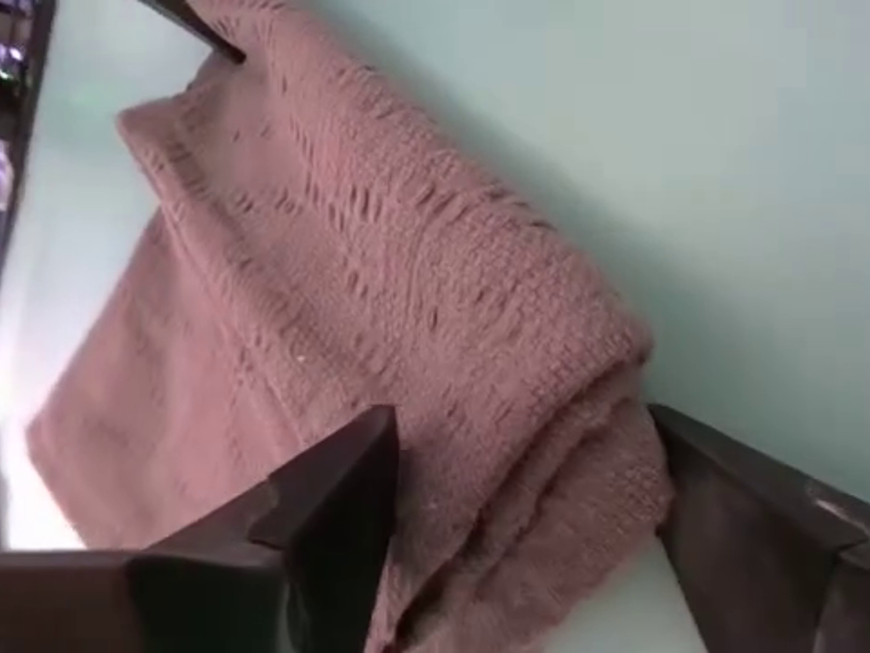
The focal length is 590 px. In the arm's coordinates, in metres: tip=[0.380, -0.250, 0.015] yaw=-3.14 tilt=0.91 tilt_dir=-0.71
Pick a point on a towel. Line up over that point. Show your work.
Towel: at (352, 280)
Where the gripper would land: (518, 434)
Offset right in the image ≈ -0.052 m
Offset up in the image ≈ 0.039 m
Image right, in the arm's axes = (cos(yaw), sin(yaw)) = (cos(-3.14), sin(-3.14)) = (-1.000, -0.002)
Image up, in the arm's axes = (-sin(yaw), cos(yaw)) = (0.002, -1.000)
Move = offset right × image right + offset up × image up = -0.052 × (-1.000, -0.002) + 0.039 × (0.002, -1.000) = (0.052, -0.039) m
Target = tip + move = (0.380, -0.250) + (0.052, -0.039) = (0.432, -0.289) m
Length of the move = √(0.052² + (-0.039)²) = 0.065 m
Already lined up (within 0.02 m)? 0.065 ≥ 0.02, so no
